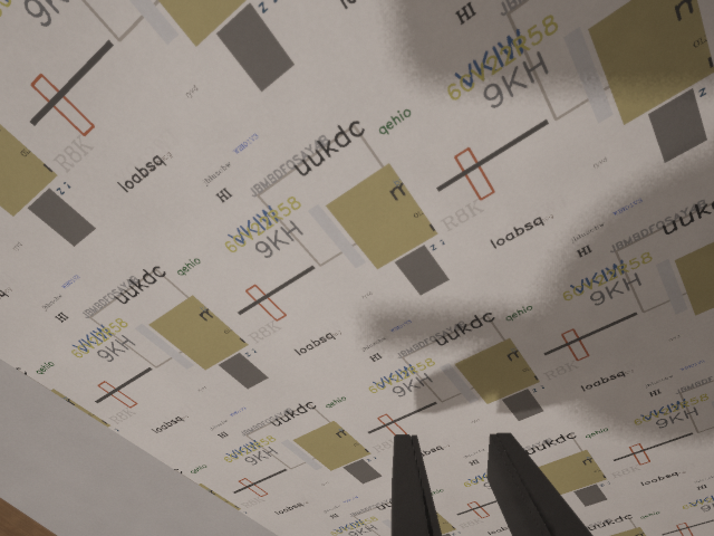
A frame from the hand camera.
Distance of pixel x=87, y=465 relative to pixel x=626, y=45? Report lengths in centimetres. Round it.
approx 19 centimeters

Estimate how far from the lens pixel x=87, y=465 is. Report lengths in centimetres. Round it.
Around 15 centimeters.

For pixel x=682, y=470 and pixel x=615, y=189, whose distance to the camera is larger?
Pixel x=682, y=470, by depth.

What is the depth value of pixel x=40, y=392? Report lengths in centimetres. Round it.
13 centimeters from the camera.

Which is the more faraway one, pixel x=251, y=321 or pixel x=626, y=45?
It would be pixel x=251, y=321.

Camera distance of pixel x=354, y=382? Report lengths in centimetres. Round it.
It's roughly 12 centimeters from the lens.

Between pixel x=682, y=470 and pixel x=251, y=321, how far is it? Report lengths in centimetres. Round it.
Roughly 15 centimeters.

